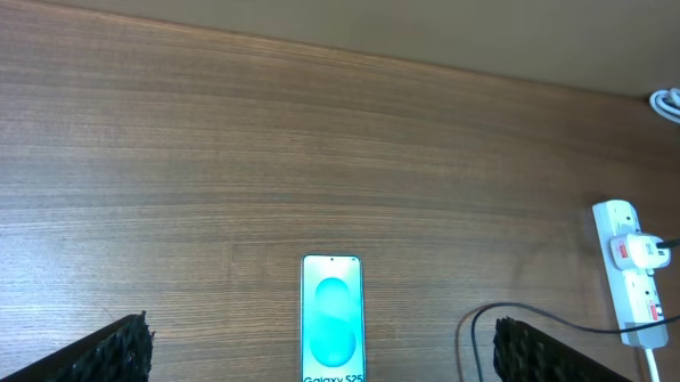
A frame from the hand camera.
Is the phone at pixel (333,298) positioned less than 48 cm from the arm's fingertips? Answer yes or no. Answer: yes
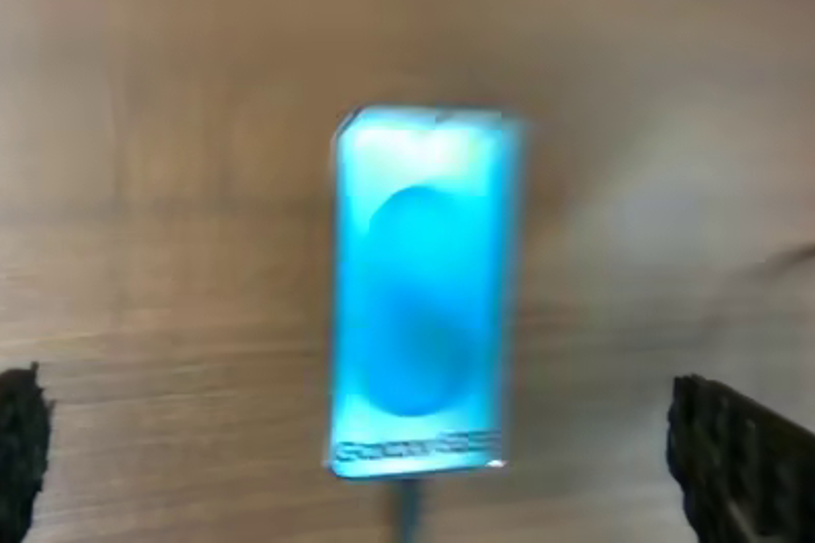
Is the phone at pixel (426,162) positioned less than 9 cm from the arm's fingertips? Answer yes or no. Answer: no
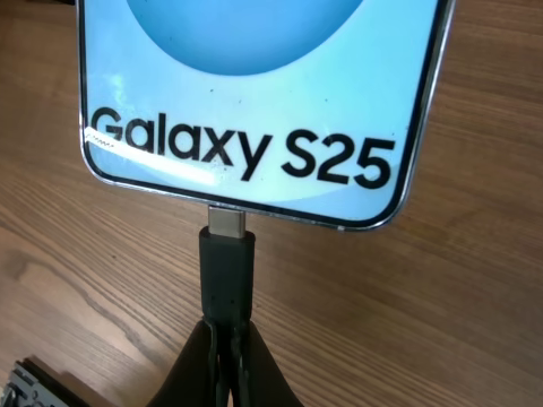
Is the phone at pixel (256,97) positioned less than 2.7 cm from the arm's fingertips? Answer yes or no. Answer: no
